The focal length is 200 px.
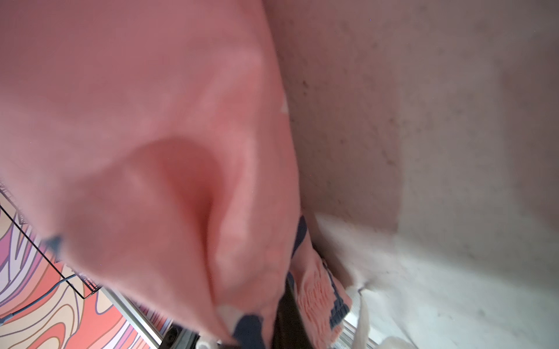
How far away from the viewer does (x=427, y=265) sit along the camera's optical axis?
0.240 ft

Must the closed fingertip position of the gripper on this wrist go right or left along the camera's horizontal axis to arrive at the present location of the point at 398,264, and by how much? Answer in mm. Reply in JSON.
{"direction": "right", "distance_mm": 56}

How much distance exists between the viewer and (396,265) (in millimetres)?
89

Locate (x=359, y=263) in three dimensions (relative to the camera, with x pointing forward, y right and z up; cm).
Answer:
(11.5, 5.2, -4.9)

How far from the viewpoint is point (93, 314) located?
558mm

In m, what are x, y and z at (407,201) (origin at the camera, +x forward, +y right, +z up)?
(0.061, 0.042, -0.008)

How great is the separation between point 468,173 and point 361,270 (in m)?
0.09

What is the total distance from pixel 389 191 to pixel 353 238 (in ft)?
0.16

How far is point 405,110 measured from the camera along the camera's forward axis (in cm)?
4.5

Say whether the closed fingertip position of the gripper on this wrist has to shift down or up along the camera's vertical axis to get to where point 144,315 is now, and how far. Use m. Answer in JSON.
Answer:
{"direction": "down", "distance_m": 0.358}

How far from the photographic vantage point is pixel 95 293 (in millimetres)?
569

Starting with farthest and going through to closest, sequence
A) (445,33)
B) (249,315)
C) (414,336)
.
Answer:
(414,336), (249,315), (445,33)

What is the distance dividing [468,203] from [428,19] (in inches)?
1.58

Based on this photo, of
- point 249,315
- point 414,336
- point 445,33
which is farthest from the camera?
point 414,336

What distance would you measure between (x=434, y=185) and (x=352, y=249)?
0.07 m

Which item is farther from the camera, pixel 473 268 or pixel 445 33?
pixel 473 268

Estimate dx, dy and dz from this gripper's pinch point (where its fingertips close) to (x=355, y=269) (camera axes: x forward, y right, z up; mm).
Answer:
(27, 52, -5)

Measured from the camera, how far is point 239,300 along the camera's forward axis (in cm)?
5.7

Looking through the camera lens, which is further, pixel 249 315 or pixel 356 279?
pixel 356 279

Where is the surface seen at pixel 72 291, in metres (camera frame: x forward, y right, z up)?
(0.542, -0.552, -0.304)

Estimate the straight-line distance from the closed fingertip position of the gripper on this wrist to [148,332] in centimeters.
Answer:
74.6

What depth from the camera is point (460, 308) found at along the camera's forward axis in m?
0.07

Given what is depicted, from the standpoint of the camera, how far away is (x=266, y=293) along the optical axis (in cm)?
6.1

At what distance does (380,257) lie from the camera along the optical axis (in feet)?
0.31

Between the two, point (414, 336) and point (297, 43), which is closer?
point (297, 43)

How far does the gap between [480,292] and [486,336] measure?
24mm

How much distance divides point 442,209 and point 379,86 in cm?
3.7
